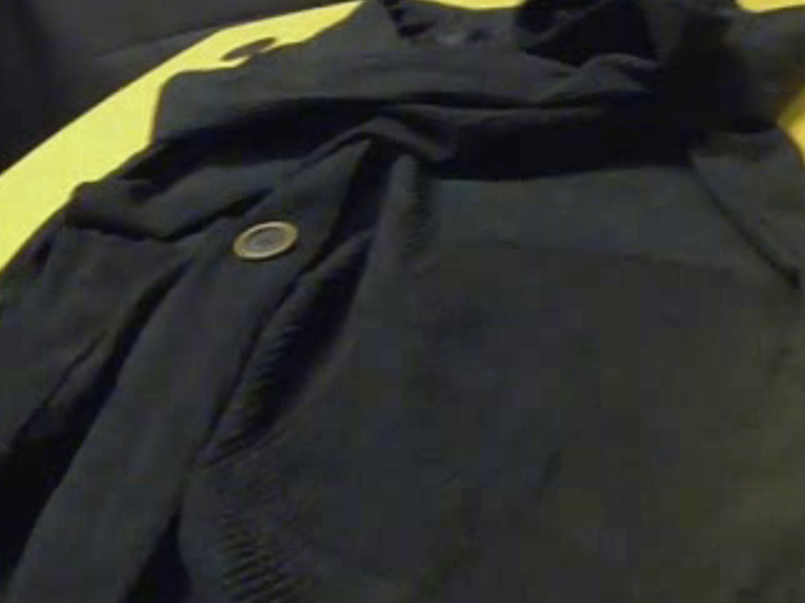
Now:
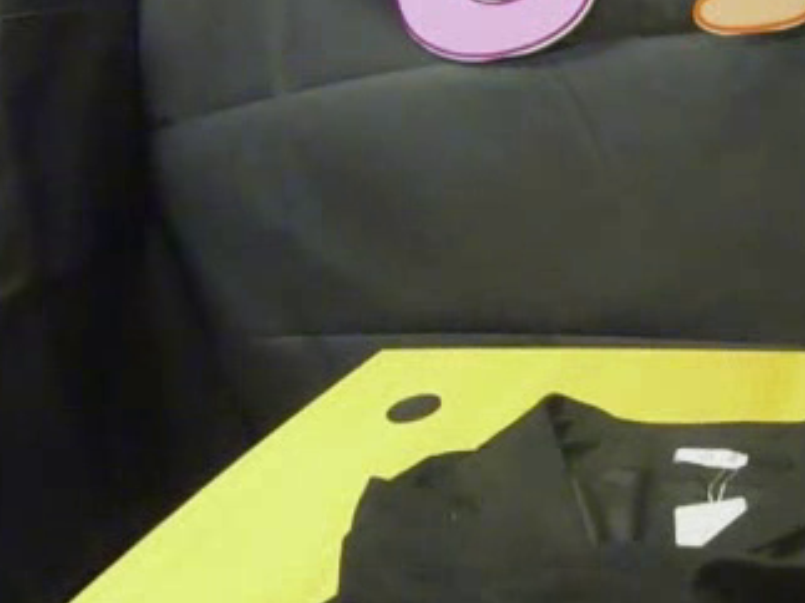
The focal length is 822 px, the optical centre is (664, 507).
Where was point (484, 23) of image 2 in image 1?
out of view
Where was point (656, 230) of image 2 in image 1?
out of view
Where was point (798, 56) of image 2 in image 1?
out of view
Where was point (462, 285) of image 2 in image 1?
out of view
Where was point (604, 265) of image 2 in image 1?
out of view
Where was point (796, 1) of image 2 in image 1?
out of view
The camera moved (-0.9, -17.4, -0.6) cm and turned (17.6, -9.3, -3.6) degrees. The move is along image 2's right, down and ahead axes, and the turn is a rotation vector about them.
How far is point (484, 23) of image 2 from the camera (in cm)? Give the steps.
Same point in image 1: out of view, so can't triangulate
Estimated depth ≈ 71.8 cm
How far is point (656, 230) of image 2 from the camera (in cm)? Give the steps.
Same point in image 1: out of view, so can't triangulate
Estimated depth ≈ 80.7 cm
